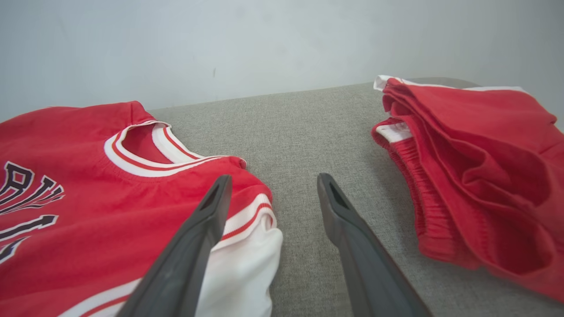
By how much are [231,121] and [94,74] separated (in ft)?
1.32

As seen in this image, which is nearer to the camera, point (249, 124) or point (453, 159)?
point (453, 159)

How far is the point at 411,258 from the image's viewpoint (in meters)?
0.12

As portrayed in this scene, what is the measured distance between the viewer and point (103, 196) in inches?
6.69

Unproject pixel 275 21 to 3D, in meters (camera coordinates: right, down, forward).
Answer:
(-0.015, -0.279, 0.386)

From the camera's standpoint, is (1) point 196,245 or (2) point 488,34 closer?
(1) point 196,245

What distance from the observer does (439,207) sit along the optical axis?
0.332ft

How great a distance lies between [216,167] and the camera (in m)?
0.17

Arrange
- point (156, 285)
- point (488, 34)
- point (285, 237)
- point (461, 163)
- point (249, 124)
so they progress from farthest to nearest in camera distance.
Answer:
point (488, 34), point (249, 124), point (285, 237), point (461, 163), point (156, 285)

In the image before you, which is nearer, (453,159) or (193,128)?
(453,159)

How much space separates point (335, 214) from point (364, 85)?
30.0 cm

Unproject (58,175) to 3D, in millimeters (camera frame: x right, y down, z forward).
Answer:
(-198, -1, 183)

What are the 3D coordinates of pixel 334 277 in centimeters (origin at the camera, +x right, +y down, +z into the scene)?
(2.8, 5.6, 12.0)

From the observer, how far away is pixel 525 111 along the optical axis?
0.14 m

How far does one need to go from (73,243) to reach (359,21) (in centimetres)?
49.1

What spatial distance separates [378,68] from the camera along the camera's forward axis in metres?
0.43

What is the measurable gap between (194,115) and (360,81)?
34.5 cm

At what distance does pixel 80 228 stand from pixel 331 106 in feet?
0.84

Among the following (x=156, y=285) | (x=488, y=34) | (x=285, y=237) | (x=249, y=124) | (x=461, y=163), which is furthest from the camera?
(x=488, y=34)

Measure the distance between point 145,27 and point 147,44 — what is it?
0.092 ft

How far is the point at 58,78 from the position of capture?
43.4 centimetres

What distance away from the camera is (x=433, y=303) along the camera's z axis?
0.355ft

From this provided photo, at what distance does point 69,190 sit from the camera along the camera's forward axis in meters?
0.18
